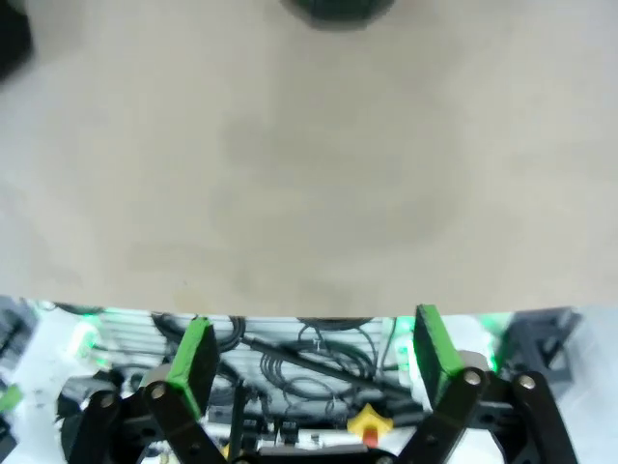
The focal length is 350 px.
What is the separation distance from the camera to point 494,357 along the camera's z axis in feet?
1.851

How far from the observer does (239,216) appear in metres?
0.308

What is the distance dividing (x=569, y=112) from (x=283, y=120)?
0.237 m

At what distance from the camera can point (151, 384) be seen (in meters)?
0.094

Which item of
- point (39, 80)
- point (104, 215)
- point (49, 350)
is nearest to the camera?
point (39, 80)

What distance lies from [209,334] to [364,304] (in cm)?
25.8

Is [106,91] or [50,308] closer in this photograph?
[106,91]

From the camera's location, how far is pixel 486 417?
9.1 centimetres

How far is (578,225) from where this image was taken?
283 mm

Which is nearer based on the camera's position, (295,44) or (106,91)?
(295,44)

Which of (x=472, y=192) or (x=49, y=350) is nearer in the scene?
(x=472, y=192)

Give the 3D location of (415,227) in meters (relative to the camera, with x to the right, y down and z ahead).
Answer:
(0.094, -0.011, 0.302)

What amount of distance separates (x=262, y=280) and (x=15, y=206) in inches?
12.71

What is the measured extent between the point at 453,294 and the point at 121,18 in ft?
1.313

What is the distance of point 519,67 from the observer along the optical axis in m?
0.206

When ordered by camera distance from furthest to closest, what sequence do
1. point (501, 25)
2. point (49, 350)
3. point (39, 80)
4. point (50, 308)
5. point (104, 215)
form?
point (50, 308), point (49, 350), point (104, 215), point (39, 80), point (501, 25)

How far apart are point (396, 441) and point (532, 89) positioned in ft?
2.615

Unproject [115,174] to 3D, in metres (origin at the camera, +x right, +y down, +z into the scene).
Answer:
(-0.181, -0.061, 0.288)

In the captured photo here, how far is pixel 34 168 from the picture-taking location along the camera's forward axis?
0.286 m

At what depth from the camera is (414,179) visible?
0.274 metres

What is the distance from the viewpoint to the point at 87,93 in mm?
239

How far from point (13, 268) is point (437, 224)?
0.567 m

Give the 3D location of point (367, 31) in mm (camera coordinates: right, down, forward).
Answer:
(39, -142, 207)
